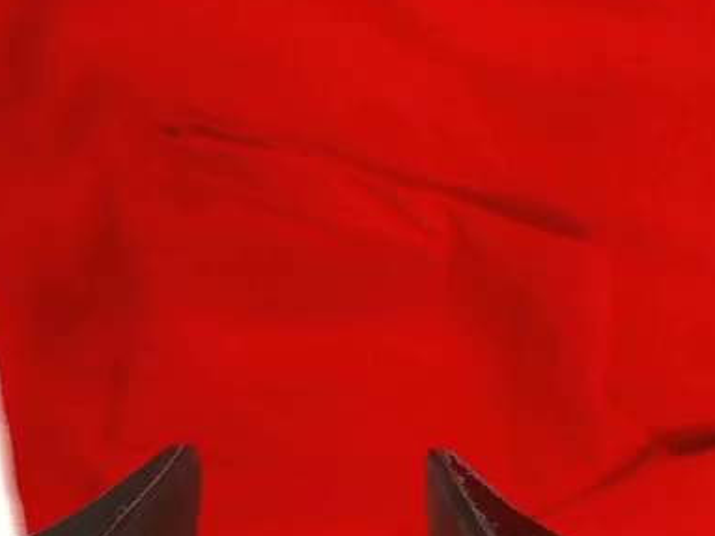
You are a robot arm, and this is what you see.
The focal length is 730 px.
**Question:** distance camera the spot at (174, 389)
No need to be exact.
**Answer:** 22 cm

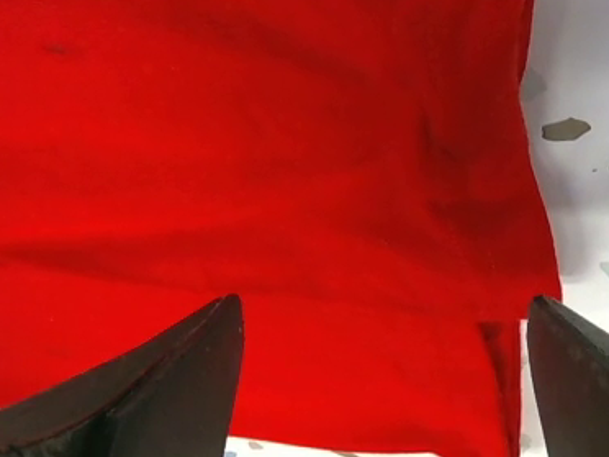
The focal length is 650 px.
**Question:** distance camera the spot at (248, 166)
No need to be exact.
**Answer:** 17 cm

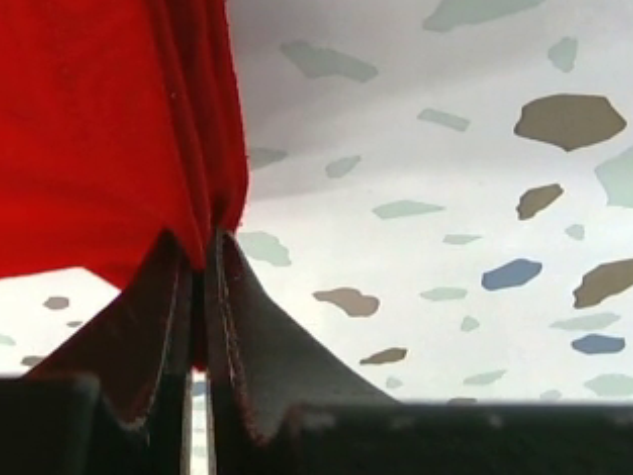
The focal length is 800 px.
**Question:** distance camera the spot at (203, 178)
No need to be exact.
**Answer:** 14 cm

